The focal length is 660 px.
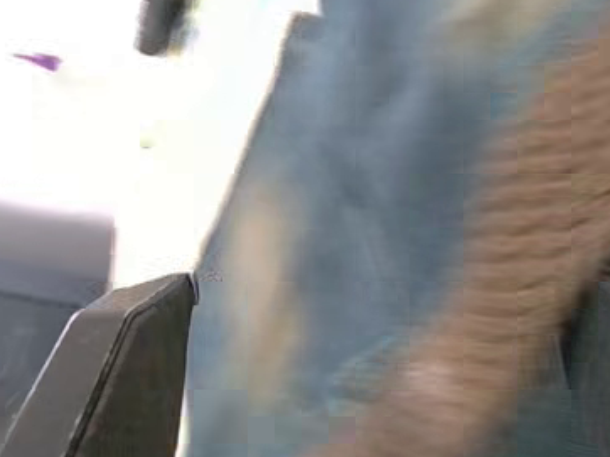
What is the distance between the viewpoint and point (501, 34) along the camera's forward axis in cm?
22.6

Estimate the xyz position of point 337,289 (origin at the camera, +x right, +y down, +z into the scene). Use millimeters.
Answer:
(15, 28, 305)

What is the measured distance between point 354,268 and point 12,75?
74.5 centimetres

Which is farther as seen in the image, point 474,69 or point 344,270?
point 344,270

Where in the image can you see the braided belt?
[558,223]

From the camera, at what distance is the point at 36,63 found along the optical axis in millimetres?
832

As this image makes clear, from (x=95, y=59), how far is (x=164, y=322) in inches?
32.83

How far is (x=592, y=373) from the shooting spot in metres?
0.082

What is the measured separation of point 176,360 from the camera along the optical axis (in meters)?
0.092

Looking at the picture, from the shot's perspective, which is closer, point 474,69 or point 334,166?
point 474,69

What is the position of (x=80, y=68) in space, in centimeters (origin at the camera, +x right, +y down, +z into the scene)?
(-27.7, -19.7, 84.1)

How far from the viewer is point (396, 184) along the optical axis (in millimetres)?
267

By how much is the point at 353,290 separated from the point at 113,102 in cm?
61.8

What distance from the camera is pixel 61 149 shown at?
0.993m

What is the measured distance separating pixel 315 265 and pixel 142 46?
0.446m

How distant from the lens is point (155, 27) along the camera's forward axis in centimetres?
64.5

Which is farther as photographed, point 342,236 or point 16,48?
point 16,48

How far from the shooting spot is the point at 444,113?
244mm
